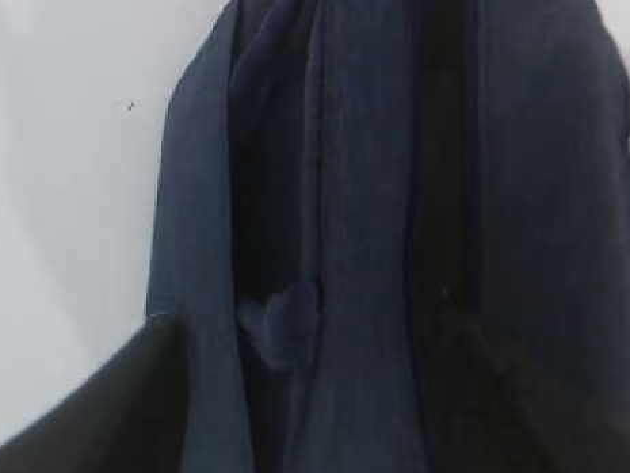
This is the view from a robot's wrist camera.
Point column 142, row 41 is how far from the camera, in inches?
13.9 inches
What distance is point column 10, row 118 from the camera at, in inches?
12.7 inches
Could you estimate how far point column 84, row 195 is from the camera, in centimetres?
32.5 centimetres
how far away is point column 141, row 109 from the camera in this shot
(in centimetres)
34.6 centimetres
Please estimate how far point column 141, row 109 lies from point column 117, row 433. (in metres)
0.285 metres
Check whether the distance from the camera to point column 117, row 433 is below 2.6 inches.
no
